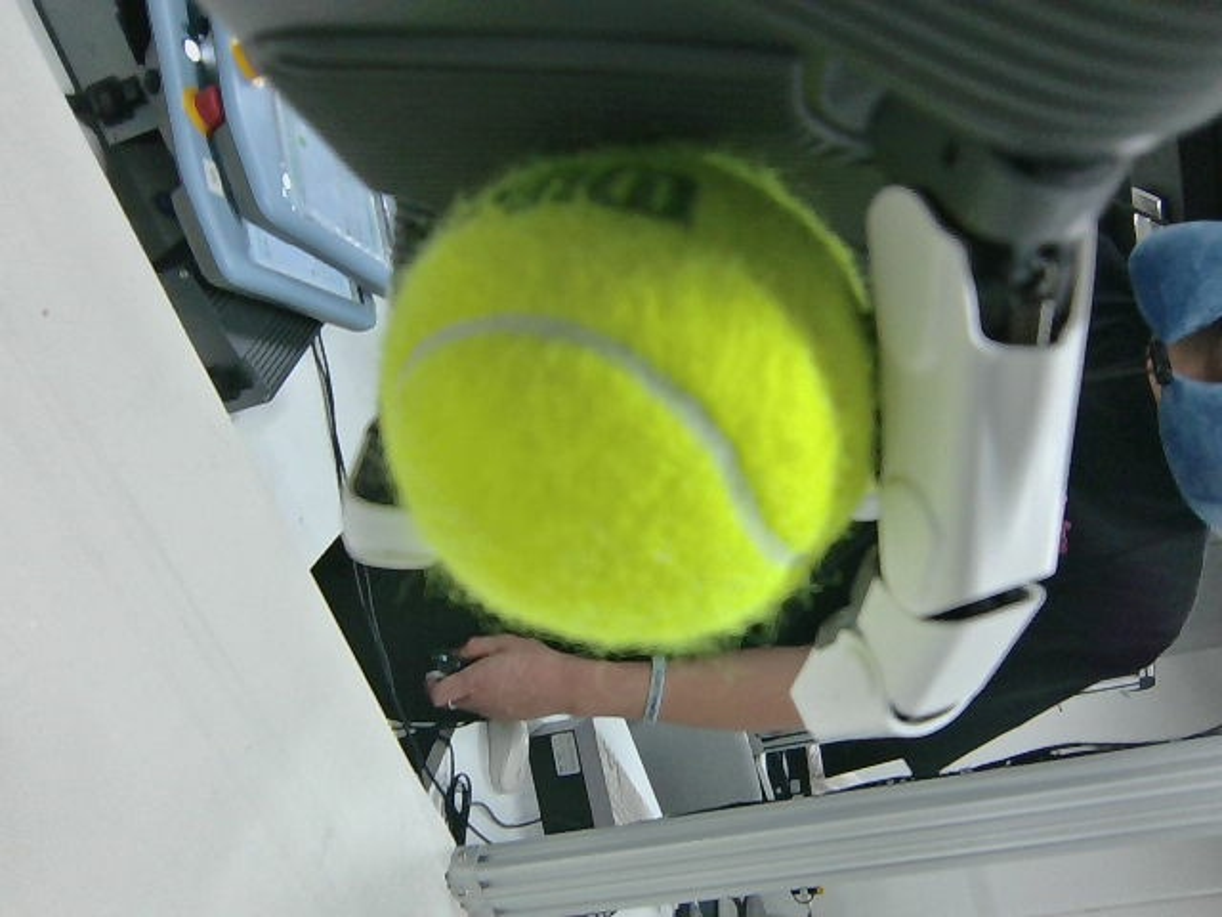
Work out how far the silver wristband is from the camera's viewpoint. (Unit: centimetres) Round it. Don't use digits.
Eighty-one centimetres
